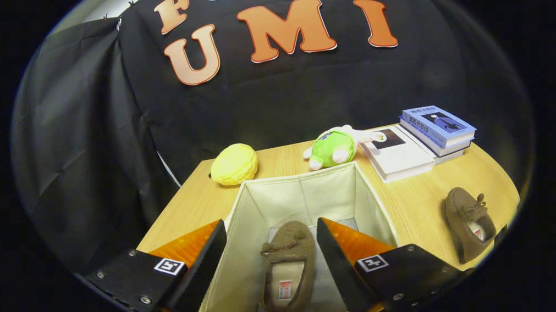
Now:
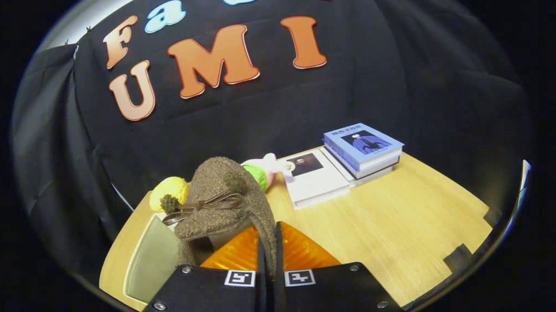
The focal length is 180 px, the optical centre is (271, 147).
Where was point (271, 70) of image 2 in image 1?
[346, 44]
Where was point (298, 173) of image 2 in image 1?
[382, 147]
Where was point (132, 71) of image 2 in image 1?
[193, 35]
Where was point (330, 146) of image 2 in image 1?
[410, 124]
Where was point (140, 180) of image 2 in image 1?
[190, 151]
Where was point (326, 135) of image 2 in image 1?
[406, 112]
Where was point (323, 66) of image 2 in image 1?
[395, 48]
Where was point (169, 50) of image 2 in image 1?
[238, 15]
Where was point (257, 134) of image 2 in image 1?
[329, 106]
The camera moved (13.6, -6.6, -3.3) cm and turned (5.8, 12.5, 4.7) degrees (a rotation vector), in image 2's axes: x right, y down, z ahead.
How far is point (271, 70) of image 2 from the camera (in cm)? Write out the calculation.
Match in image 1: (346, 44)
Lens distortion: too large to triangulate
Depth by eye: about 69.3 cm
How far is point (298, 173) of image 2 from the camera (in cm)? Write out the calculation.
Match in image 1: (382, 147)
Lens distortion: too large to triangulate
Depth by eye: about 54.8 cm
